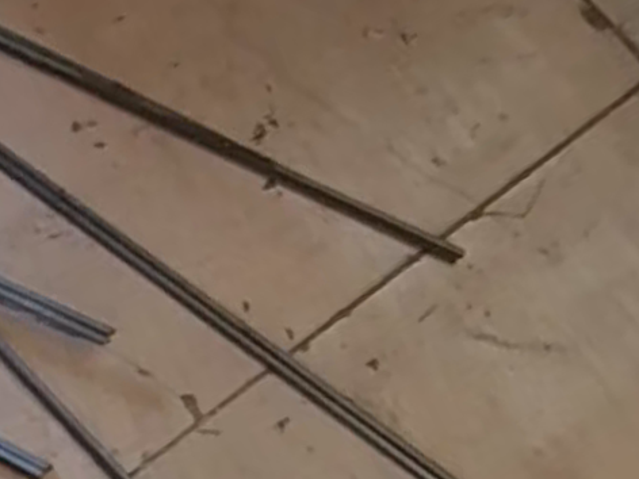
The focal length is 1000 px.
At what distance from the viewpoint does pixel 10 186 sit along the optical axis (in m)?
0.508

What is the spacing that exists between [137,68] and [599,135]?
0.254m

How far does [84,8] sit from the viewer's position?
0.544 m

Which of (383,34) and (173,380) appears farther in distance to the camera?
(383,34)

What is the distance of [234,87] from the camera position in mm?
546

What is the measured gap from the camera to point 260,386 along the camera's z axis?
49.8 cm

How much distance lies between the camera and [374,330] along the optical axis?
51.4 cm

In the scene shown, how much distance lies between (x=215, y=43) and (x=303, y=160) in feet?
0.270

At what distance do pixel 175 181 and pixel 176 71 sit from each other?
0.065 metres

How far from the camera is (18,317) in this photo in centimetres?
48.9

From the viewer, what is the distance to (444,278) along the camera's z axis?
0.528m

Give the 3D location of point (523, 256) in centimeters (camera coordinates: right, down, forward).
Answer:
(10.6, 0.9, 53.7)

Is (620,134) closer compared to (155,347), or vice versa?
(155,347)

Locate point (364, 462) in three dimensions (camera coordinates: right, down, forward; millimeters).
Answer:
(22, 110, 491)

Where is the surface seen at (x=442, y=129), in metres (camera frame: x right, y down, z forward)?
(0.065, -0.059, 0.552)

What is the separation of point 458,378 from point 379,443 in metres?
0.053

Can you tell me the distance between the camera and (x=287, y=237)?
0.521m

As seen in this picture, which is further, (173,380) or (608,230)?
(608,230)

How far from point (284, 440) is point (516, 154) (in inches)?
7.85

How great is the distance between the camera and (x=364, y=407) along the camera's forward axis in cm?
50.2

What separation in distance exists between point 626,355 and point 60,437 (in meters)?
0.291
